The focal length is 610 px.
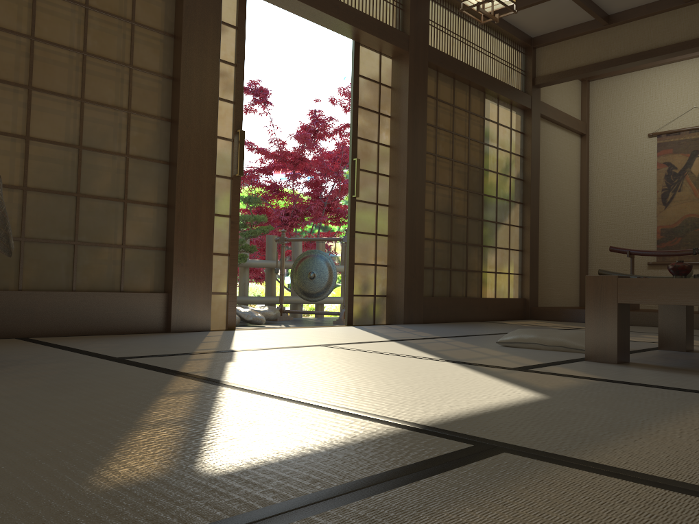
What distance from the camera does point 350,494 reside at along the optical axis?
31.2 inches

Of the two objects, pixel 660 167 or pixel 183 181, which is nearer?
pixel 183 181

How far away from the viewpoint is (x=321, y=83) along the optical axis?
1178 centimetres

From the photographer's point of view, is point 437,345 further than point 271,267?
No

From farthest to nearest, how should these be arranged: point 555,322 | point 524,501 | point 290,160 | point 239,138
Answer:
point 290,160
point 555,322
point 239,138
point 524,501

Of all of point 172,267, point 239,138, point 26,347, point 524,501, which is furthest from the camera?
point 239,138

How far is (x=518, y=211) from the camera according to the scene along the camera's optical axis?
20.9ft

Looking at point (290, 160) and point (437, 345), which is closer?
point (437, 345)

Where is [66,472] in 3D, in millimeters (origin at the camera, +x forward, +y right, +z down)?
(854, -397, 296)

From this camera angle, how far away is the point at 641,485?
86cm

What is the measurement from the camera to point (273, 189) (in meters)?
9.25

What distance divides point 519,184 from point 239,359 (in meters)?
4.86

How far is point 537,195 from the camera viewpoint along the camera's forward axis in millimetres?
6484

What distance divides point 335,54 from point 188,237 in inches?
365

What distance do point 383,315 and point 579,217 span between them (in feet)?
11.8

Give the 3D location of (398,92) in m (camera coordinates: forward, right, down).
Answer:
(5.04, 0.40, -1.41)

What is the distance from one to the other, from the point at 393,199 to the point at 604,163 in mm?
3592

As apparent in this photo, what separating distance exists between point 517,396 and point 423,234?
3541mm

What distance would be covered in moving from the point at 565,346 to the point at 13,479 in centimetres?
252

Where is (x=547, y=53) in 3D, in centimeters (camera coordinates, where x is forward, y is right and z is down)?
(641, 209, -219)

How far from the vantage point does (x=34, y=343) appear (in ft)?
8.62

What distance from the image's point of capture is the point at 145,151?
3.43m

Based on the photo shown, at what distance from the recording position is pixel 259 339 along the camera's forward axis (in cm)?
313
